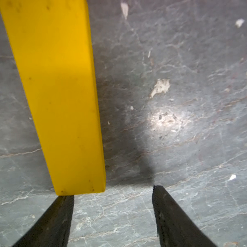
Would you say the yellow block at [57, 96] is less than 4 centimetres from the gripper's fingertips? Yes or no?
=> No.
